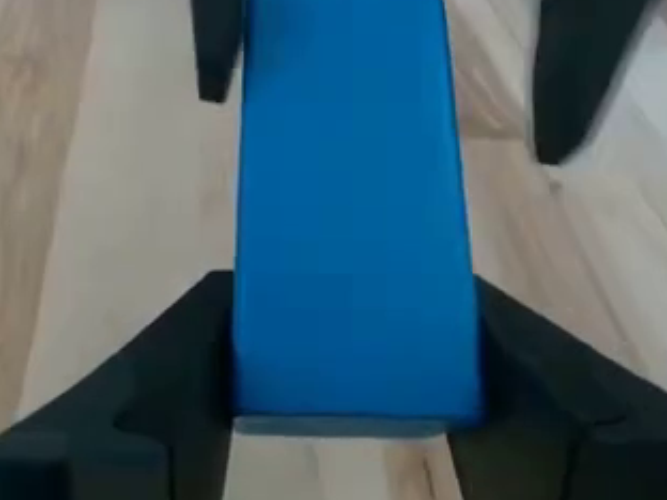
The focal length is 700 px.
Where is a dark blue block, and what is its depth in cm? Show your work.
Position in the image: (358, 300)
Endpoints: (238, 210), (462, 210)
Span in pixels = 462 - 238 = 224 px
Physical span ≈ 2.9 cm
Depth = focal length × physical span / span in pixels = 700 × 2.9 / 224 = 9.1 cm
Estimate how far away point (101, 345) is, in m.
0.182
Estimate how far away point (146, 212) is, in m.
0.217
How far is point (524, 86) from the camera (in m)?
0.281
